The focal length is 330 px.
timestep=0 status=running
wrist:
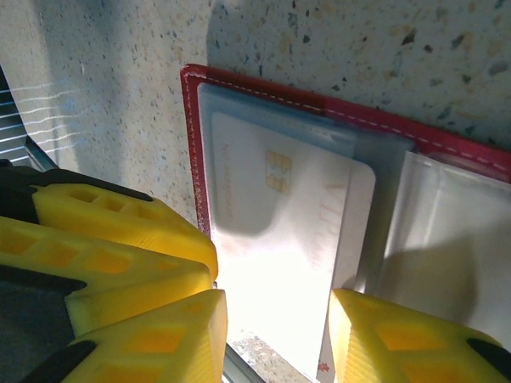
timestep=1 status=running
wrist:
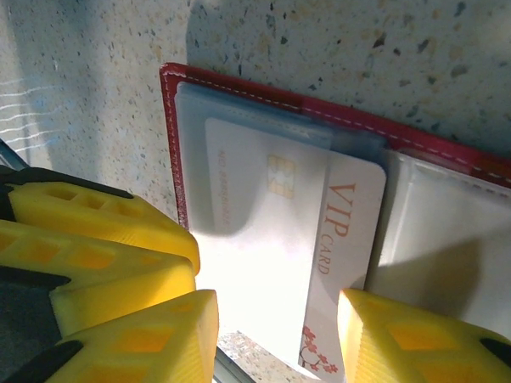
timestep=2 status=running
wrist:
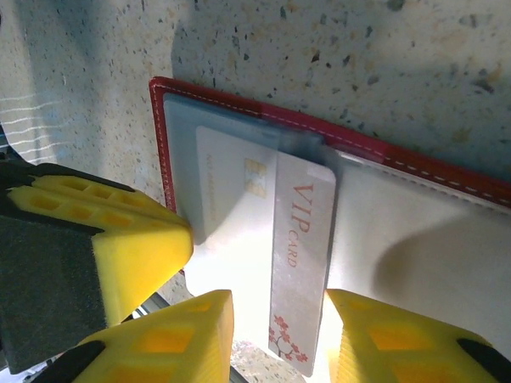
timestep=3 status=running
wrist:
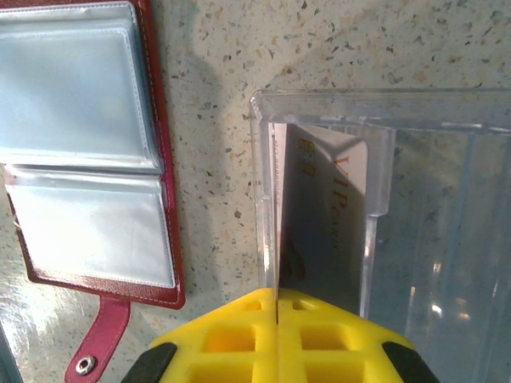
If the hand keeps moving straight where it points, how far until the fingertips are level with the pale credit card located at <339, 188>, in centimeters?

1.5 centimetres

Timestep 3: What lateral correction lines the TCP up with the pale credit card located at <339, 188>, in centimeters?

right by 1.7 centimetres

